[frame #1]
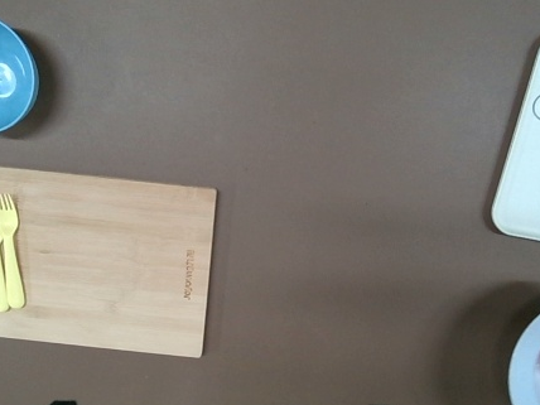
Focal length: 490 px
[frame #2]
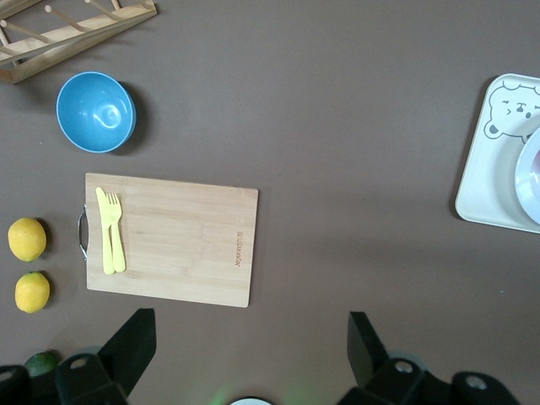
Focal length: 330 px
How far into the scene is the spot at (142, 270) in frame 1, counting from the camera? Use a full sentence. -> The spot at (142, 270) in frame 1 has a depth from the camera of 65.4 centimeters.
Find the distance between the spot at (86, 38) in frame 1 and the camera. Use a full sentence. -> The spot at (86, 38) in frame 1 is at a depth of 62.5 centimeters.
